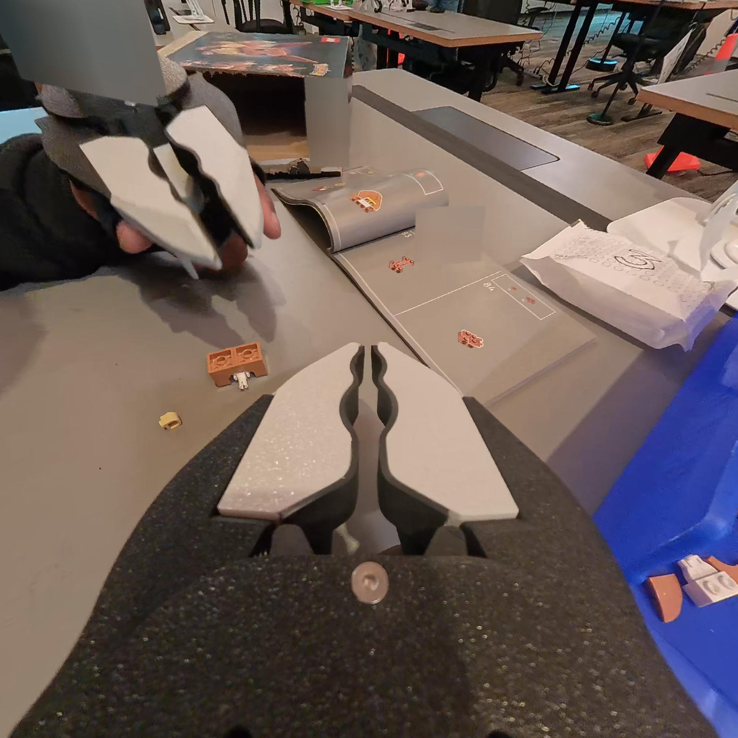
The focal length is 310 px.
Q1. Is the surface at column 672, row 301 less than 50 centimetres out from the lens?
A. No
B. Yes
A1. B

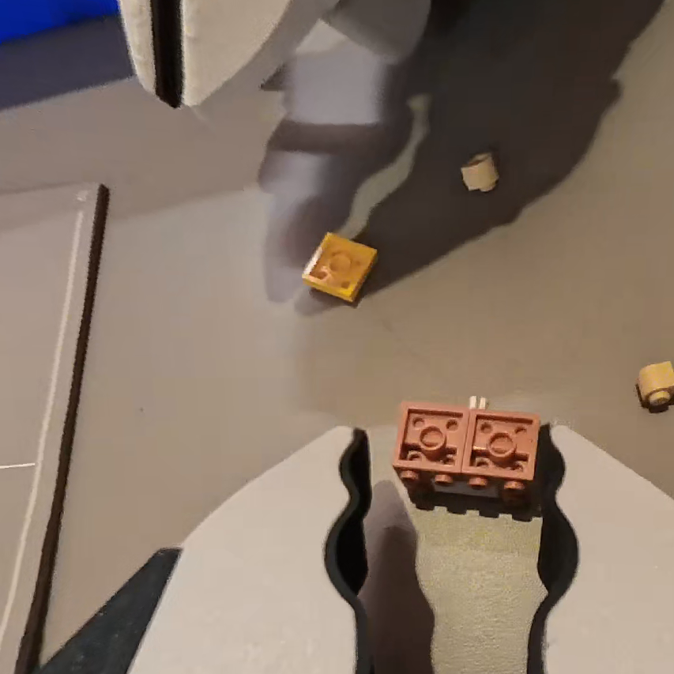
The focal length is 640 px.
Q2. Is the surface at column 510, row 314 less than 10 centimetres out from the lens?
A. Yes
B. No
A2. B

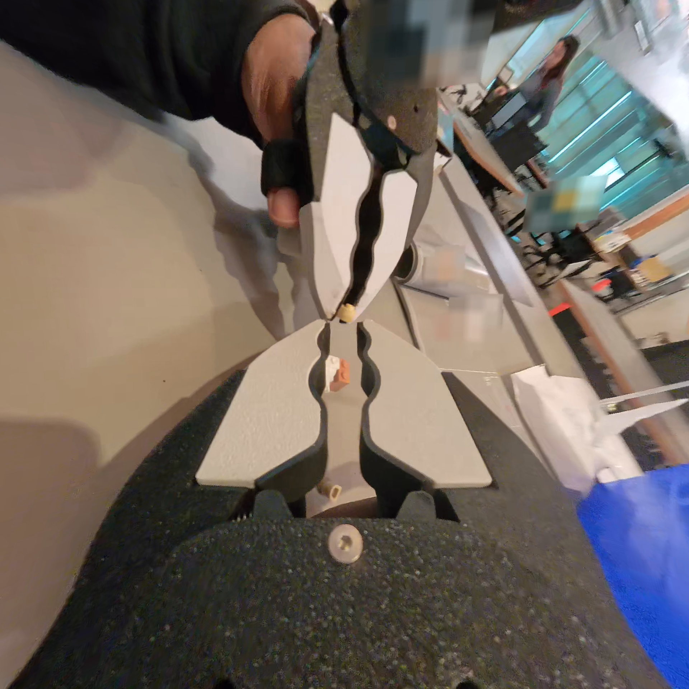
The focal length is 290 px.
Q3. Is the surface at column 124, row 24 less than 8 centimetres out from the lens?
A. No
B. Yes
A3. A

